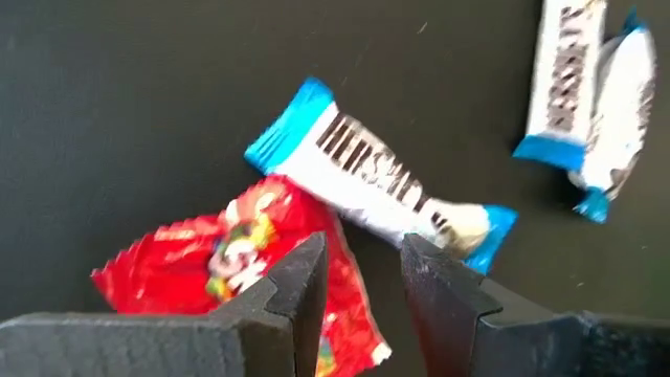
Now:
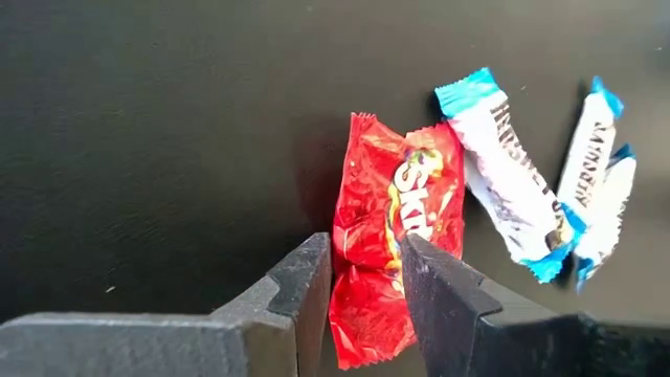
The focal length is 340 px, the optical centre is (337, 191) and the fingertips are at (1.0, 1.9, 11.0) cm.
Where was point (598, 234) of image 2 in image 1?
[608, 147]
